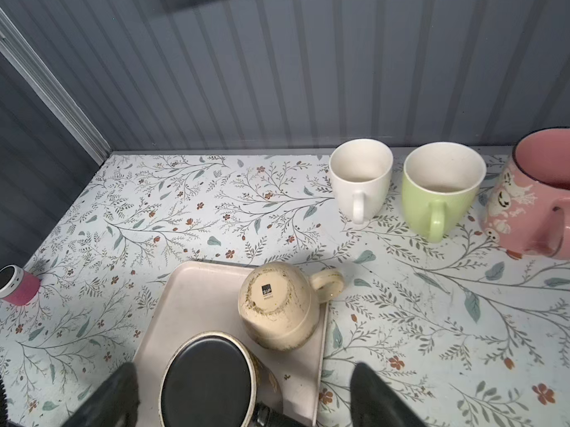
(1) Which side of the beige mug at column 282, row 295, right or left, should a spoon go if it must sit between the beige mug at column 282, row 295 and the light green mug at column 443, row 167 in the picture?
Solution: right
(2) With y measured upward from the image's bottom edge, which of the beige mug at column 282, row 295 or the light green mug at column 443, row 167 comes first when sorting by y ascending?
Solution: the beige mug
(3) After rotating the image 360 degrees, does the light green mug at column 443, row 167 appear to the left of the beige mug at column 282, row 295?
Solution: no
